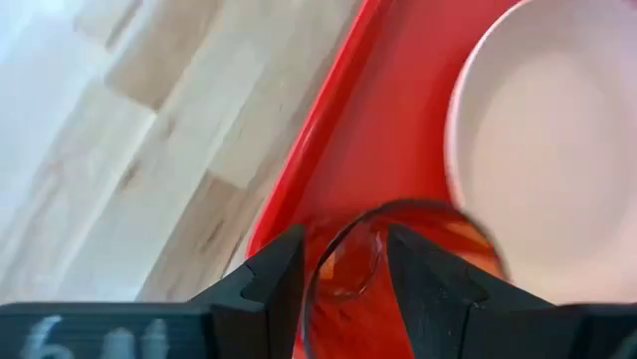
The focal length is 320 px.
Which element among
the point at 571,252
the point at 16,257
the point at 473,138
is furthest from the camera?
the point at 571,252

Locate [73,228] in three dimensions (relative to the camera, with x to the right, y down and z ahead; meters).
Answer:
(-0.156, 0.029, 0.201)

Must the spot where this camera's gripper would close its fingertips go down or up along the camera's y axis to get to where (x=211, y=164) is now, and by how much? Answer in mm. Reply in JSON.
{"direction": "up", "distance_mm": 32}

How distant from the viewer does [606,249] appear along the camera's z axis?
0.982 ft

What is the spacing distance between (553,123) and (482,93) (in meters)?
0.080

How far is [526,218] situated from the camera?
277 millimetres

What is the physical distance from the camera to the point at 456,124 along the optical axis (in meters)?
0.245

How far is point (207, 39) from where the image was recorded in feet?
0.724

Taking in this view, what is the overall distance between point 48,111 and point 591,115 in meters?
0.433

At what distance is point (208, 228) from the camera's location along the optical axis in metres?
0.220

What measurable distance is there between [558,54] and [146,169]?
1.166ft

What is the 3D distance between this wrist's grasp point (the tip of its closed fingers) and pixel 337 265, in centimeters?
11.7

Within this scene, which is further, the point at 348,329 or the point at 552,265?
the point at 552,265

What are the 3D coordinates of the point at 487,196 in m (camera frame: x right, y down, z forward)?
(0.139, 0.012, 0.267)

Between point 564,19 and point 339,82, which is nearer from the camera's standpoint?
point 339,82

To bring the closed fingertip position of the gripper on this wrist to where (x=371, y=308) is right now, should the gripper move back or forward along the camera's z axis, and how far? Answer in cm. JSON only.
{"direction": "forward", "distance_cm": 11.6}

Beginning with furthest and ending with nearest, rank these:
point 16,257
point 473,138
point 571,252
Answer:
point 571,252 → point 473,138 → point 16,257

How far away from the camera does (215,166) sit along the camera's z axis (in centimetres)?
22.1

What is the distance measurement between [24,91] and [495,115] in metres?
0.337

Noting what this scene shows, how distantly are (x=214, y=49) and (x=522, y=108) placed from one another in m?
0.255

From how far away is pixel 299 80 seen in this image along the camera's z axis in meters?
0.235

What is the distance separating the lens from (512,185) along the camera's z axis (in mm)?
274

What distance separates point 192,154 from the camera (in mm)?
218

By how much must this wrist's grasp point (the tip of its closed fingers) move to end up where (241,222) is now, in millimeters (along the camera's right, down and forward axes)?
(-65, 9, 115)

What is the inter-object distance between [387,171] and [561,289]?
19.8 cm

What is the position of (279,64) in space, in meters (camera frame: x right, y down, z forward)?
(-0.030, -0.085, 0.232)
